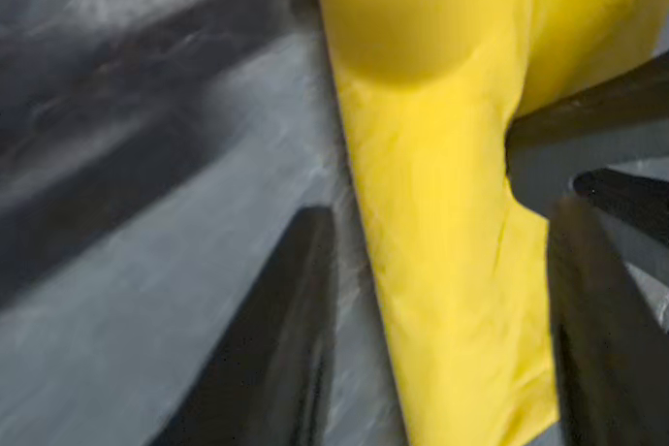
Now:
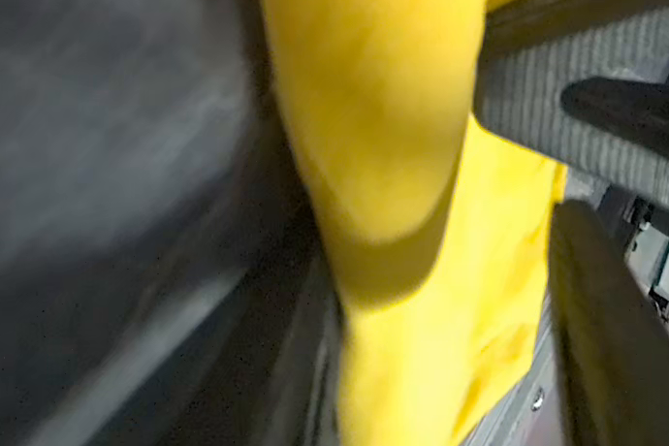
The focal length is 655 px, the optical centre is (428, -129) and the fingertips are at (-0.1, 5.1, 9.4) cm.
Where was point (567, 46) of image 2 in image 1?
[577, 144]
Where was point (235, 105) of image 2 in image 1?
[329, 173]
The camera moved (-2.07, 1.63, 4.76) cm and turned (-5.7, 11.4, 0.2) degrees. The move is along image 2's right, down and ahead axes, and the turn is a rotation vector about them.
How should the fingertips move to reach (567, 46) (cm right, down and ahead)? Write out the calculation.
Match in image 1: (577, 144)
Lens distortion: small
With the camera's turn undone = (577, 144) rotated by (5.7, -11.4, -0.2) degrees = (442, 64)
Disparity in x = 442 − 567 = -125 px
Pixels from centre = 442 − 428 = 14 px
Depth = (focal length × move right − pixels from centre × move ahead) / disparity = (655 × (-2.07) − 14 × 4.76) / (-125) = (-1355.85 − 66.64) / (-125) = -1422.49 / (-125) = 11.4 cm
Right of the camera ≈ 2.4 cm
Down from the camera ≈ 2.8 cm
From the fingertips = (right, down, depth) − fingertips = (2.4, 2.8, 11.4) − (-0.1, 5.1, 9.4) = (2.5, -2.3, 2.0) cm
Would the fingertips close on that exact spot? no
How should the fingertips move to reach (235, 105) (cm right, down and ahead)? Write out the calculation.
Match in image 1: (329, 173)
Lens distortion: small
With the camera's turn undone = (329, 173) rotated by (5.7, -11.4, -0.2) degrees = (198, 111)
Disparity in x = 198 − 235 = -37 px
Pixels from centre = 198 − 428 = -230 px
Depth = (focal length × move right − pixels from centre × move ahead) / disparity = (655 × (-2.07) − (-230) × 4.76) / (-37) = (-1355.85 − (-1094.8)) / (-37) = -261.05 / (-37) = 7.1 cm
Right of the camera ≈ -2.1 cm
Down from the camera ≈ 2.3 cm
From the fingertips = (right, down, depth) − fingertips = (-2.1, 2.3, 7.1) − (-0.1, 5.1, 9.4) = (-2.0, -2.8, -2.3) cm
Would the fingertips close on that exact spot? no
